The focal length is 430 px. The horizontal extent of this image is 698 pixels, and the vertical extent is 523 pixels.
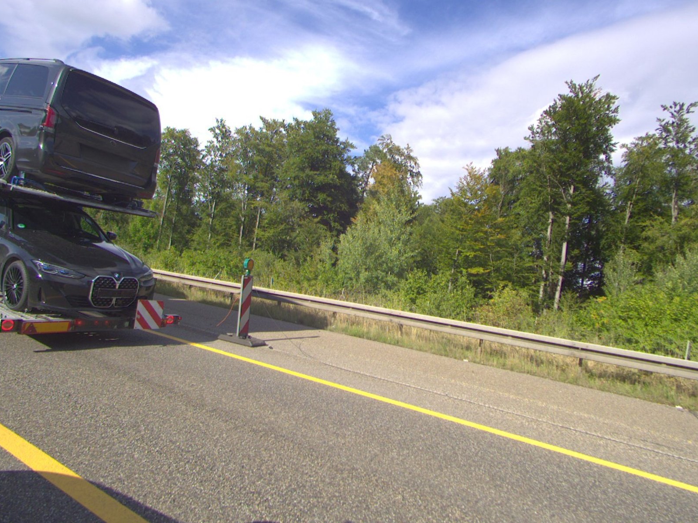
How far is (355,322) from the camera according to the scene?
11.6m

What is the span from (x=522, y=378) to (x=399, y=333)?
3.44 metres

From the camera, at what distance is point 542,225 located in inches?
2084

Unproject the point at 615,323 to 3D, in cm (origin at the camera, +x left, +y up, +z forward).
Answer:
(-1141, -255, 1839)

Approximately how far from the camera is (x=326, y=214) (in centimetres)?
6211

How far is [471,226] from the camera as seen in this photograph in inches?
1515

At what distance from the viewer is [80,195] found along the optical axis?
279 inches

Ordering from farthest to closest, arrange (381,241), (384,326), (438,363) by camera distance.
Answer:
(381,241), (384,326), (438,363)

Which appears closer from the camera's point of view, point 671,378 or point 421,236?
point 671,378

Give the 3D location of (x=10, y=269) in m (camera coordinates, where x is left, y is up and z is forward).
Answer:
(4.63, -0.11, 5.86)

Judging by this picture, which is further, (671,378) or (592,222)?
(592,222)

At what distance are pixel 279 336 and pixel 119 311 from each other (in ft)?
11.8

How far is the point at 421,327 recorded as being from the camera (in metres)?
10.1

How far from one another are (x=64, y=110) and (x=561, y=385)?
8763mm

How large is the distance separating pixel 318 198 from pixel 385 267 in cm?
3187

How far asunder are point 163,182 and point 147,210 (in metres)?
0.65

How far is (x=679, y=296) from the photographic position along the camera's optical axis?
1823 cm

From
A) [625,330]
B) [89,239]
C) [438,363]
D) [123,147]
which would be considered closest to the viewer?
[123,147]

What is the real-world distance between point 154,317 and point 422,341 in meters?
6.05

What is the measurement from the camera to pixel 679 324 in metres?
14.9

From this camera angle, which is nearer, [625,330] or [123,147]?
[123,147]

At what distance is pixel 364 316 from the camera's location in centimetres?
1096

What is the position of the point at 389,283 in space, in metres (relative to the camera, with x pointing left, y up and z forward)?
(-2.87, -1.52, 30.68)
